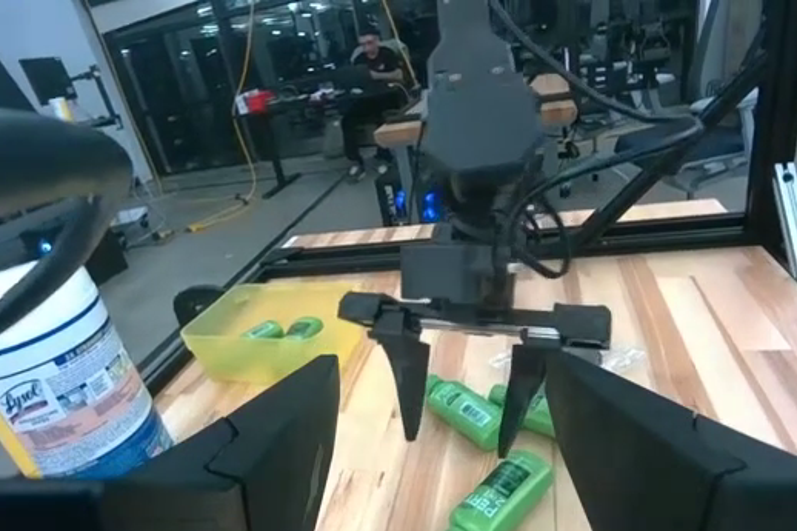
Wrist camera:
### Please find the distance between the green mini bottle near (x=459, y=407) and the gripper's fingertips. (Unit: cm)
Around 34.7 centimeters

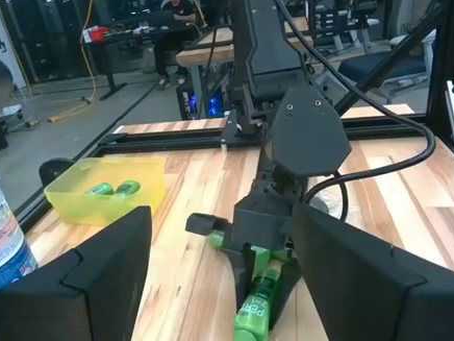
### Please find the distance between the green mini bottle near (x=251, y=319) and the gripper's fingertips. (Unit: cm)
Around 26.2 centimeters

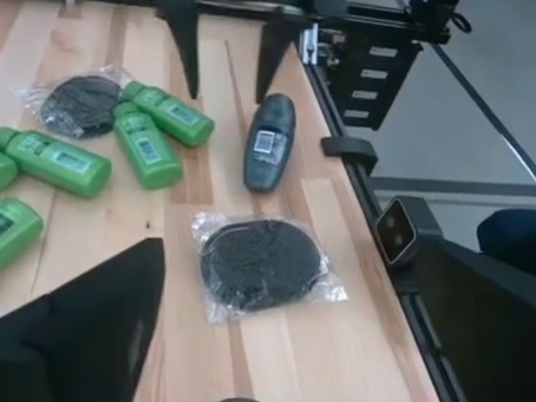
### Please find the distance between the bright green mini bottle near (x=151, y=155) and the gripper's fingertips. (Unit: cm)
Around 30.3 centimeters

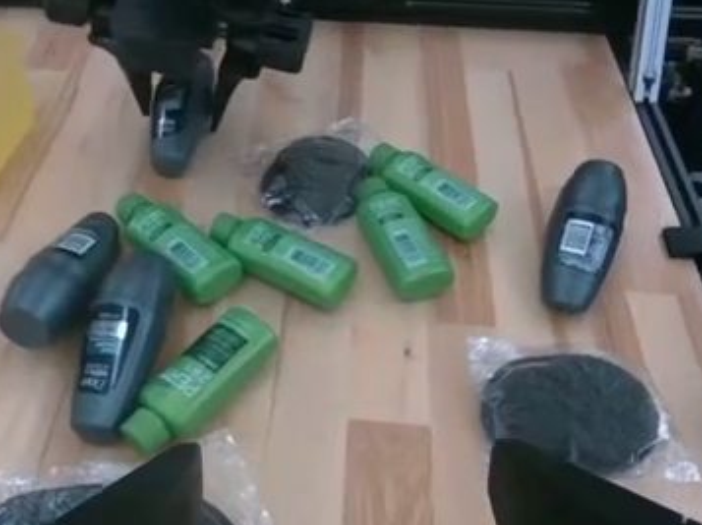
### Please find the distance between the bright green mini bottle near (x=183, y=396) and the gripper's fingertips. (Unit: cm)
Around 24.1 centimeters

